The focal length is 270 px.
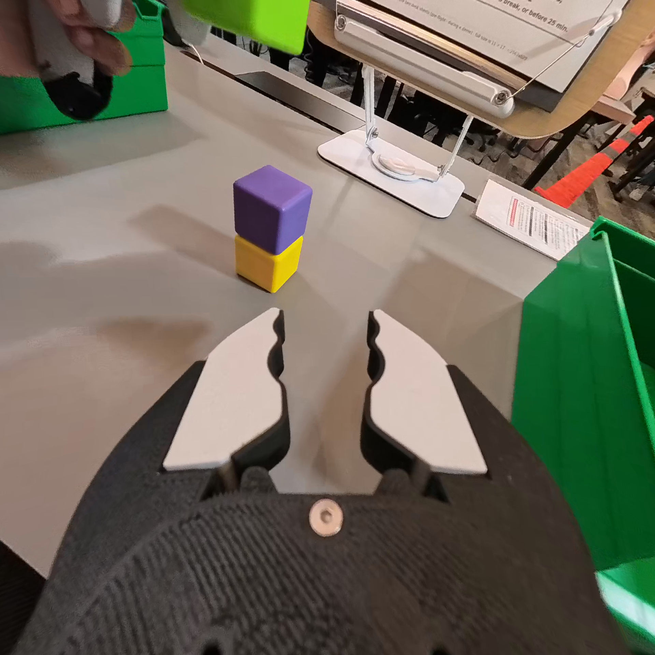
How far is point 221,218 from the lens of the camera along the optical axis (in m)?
0.286

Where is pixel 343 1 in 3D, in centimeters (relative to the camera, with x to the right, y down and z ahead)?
(1.7, -34.2, 28.9)

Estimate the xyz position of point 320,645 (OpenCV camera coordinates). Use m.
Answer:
(-0.001, 0.043, 0.037)

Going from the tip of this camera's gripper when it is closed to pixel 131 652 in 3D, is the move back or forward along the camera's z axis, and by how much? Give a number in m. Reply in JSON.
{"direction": "back", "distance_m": 0.109}

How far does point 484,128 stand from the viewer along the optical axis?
5.489 ft

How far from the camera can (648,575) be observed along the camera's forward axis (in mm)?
181

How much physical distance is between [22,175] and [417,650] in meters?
0.408

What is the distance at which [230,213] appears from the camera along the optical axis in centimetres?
29.3

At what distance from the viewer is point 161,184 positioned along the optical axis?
0.294 meters

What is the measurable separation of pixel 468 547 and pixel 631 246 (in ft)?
1.156

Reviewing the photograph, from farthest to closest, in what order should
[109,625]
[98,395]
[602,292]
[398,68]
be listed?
[398,68] > [602,292] > [98,395] > [109,625]

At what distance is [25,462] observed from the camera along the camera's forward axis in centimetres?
14.2

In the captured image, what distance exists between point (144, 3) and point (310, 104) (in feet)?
0.952

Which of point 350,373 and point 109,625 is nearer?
point 109,625

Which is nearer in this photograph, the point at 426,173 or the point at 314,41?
the point at 426,173

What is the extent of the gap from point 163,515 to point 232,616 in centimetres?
2.4

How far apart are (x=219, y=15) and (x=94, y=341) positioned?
7.63 inches

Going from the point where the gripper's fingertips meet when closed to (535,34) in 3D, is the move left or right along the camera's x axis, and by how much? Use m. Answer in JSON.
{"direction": "right", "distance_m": 0.192}

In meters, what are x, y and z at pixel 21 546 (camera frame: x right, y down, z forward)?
(-0.139, 0.100, 0.125)

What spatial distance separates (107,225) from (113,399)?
16.8 cm

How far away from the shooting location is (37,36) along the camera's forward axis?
0.156 m

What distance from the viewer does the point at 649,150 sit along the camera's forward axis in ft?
10.142

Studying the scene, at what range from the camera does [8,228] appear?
0.717 ft

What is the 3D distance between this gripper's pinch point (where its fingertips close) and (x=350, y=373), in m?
0.085

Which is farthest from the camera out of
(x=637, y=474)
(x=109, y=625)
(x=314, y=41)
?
(x=314, y=41)

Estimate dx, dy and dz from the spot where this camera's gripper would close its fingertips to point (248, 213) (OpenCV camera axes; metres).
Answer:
(-0.055, -0.073, 0.048)

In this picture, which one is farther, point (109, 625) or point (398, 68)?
point (398, 68)
